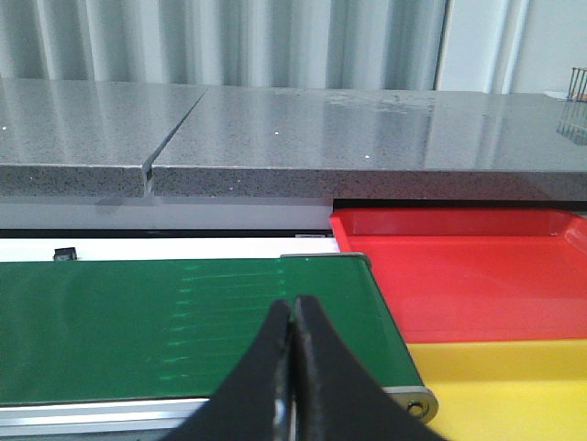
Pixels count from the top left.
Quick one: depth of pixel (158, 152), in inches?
~22.4 inches
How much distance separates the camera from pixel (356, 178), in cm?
~53.7 centimeters
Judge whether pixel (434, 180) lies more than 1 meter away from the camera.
No
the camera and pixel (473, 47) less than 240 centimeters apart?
Yes
